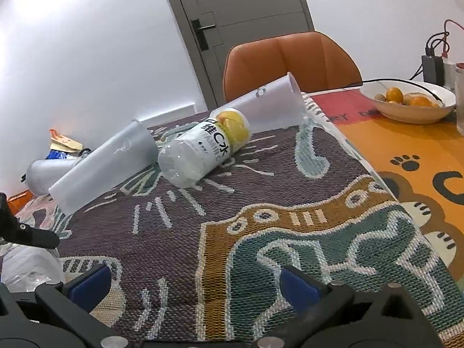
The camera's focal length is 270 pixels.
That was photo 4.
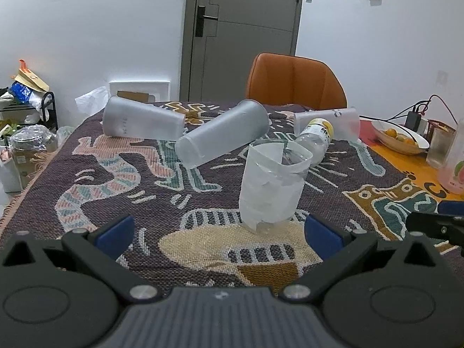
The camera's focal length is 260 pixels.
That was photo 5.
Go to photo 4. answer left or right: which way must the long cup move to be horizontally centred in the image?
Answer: Right
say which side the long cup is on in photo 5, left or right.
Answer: Left
